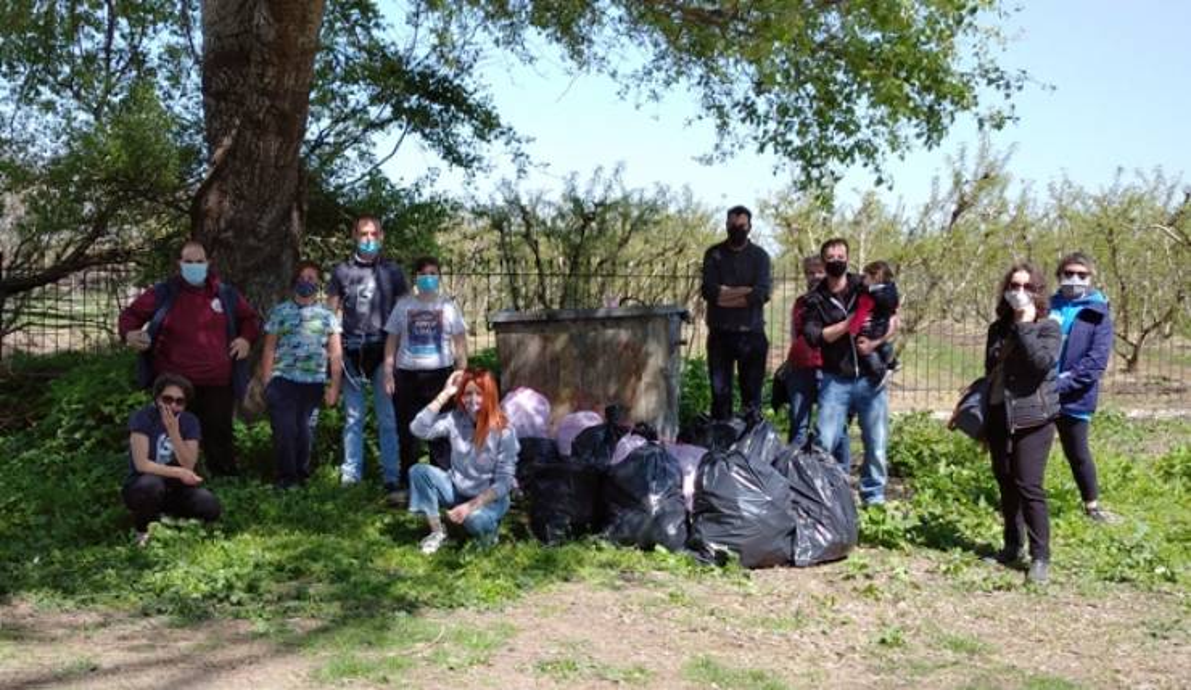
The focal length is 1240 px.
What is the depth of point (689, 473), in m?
7.291
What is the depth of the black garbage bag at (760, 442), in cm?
727.3
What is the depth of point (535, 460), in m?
8.039
